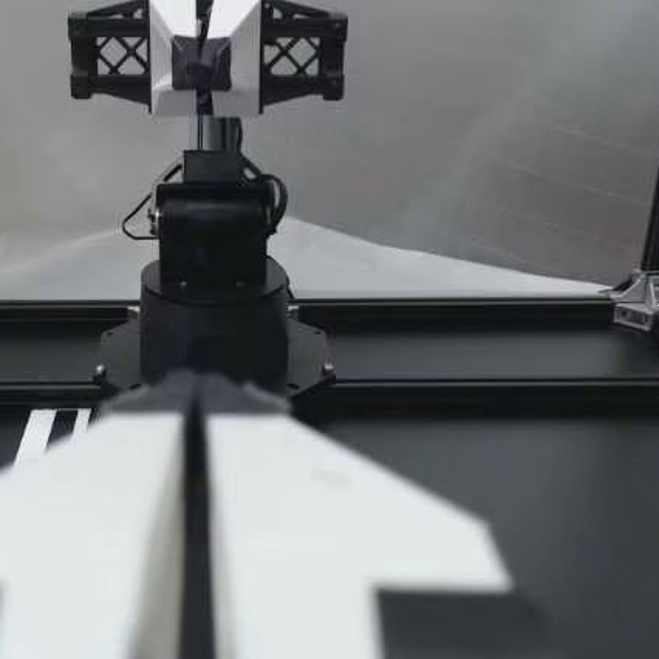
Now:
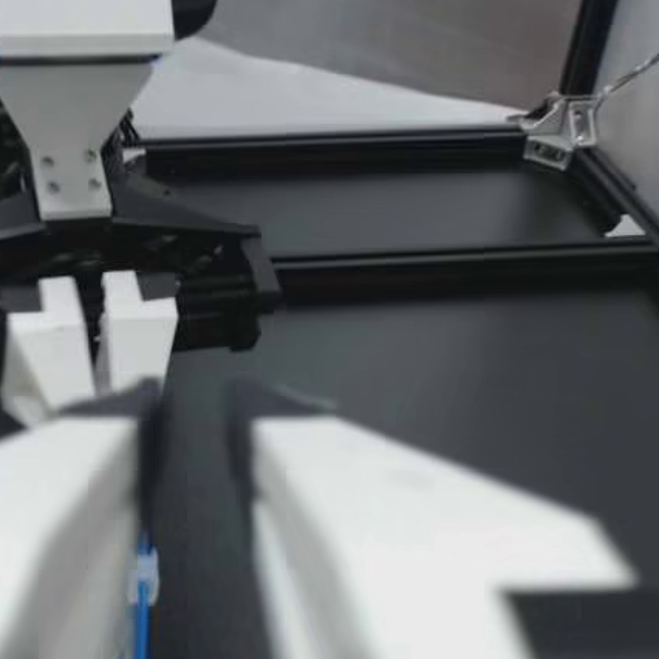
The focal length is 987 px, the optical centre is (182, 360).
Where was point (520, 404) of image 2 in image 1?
[604, 480]
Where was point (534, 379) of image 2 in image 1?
[616, 465]
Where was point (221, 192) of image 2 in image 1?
[360, 336]
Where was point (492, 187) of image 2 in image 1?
[585, 338]
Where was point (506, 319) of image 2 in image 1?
[594, 425]
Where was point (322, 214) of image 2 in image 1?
[442, 353]
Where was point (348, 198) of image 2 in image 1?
[463, 342]
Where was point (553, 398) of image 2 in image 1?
[631, 477]
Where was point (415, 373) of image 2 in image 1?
[517, 457]
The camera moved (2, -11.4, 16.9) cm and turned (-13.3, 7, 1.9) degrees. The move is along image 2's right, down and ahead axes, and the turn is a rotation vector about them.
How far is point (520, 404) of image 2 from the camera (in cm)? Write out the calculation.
Match in image 1: (604, 480)
Lens distortion: small
Corrected for the turn = (604, 480) rotated by (13.3, -7, -1.9) degrees = (467, 238)
Shift in y = 238 - 404 = -166 px
Pixels from centre = 238 - 360 = -122 px
Depth = (focal length * move down - pixels from centre * move ahead) / shift = (987 * (-11.4) - (-122) * 16.9) / (-166) = (-11251.8 - (-2061.8)) / (-166) = -9190 / (-166) = 55.4 cm
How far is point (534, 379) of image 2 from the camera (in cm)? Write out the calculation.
Match in image 1: (616, 465)
Lens distortion: small
Corrected for the turn = (616, 465) rotated by (13.3, -7, -1.9) degrees = (479, 223)
Shift in y = 223 - 379 = -156 px
Pixels from centre = 223 - 360 = -137 px
Depth = (focal length * move down - pixels from centre * move ahead) / shift = (987 * (-11.4) - (-137) * 16.9) / (-156) = (-11251.8 - (-2315.3)) / (-156) = -8936.5 / (-156) = 57.3 cm
